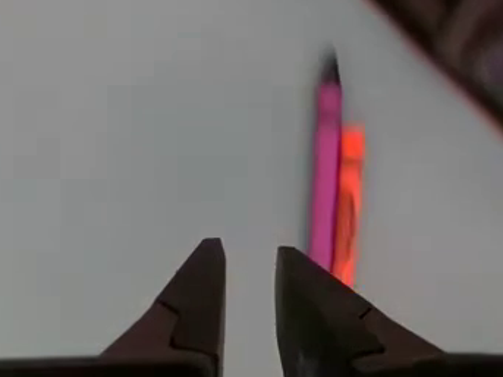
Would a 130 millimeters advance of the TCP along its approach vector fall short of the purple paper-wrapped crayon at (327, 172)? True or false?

false

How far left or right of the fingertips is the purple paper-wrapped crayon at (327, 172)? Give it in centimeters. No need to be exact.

3 to the right

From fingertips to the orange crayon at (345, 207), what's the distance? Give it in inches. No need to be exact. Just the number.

3

